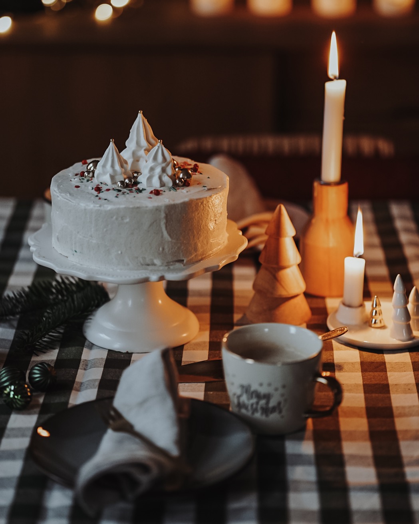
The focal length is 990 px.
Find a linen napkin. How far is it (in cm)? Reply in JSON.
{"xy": [129, 451], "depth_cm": 80.6}
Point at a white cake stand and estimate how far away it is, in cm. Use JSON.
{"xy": [138, 297], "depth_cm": 108.0}
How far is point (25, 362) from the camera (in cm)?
103.2
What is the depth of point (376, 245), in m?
1.358
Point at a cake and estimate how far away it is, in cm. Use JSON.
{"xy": [138, 207], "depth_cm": 98.3}
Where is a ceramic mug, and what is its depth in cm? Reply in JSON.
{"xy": [275, 376], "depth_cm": 86.3}
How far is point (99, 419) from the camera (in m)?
0.888
